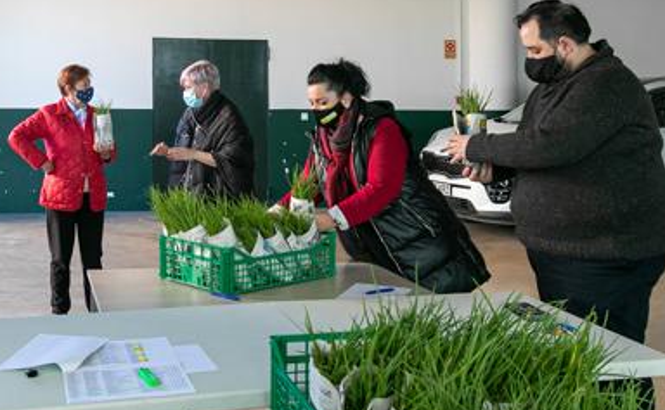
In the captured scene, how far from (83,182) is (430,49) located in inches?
308

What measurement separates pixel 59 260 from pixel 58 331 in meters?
2.97

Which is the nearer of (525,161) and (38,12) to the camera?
(525,161)

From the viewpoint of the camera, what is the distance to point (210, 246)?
3506 millimetres

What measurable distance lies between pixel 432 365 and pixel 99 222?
4308mm

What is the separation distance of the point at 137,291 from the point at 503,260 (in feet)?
18.6

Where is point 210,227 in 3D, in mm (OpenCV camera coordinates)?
(-433, 80, 3597)

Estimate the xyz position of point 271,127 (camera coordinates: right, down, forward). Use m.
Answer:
(-0.74, -0.95, 12.24)

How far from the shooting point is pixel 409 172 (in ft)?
13.1

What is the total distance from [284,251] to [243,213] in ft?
0.68

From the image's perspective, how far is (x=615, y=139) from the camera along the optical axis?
127 inches

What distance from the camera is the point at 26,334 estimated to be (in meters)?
2.66

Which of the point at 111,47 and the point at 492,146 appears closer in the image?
the point at 492,146

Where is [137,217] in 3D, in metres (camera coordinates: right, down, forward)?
(-2.22, 0.14, 11.55)

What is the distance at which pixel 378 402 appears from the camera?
1619 millimetres

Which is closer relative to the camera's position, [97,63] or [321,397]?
[321,397]

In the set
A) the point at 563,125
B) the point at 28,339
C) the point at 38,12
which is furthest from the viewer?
the point at 38,12

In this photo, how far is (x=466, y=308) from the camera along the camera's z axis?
308 cm

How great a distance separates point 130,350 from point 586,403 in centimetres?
135

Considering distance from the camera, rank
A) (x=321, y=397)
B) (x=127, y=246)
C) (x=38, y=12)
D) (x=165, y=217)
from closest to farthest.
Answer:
(x=321, y=397) → (x=165, y=217) → (x=127, y=246) → (x=38, y=12)

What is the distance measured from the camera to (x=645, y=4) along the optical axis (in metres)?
13.5

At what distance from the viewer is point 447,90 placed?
12827 mm

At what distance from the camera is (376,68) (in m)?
12.5
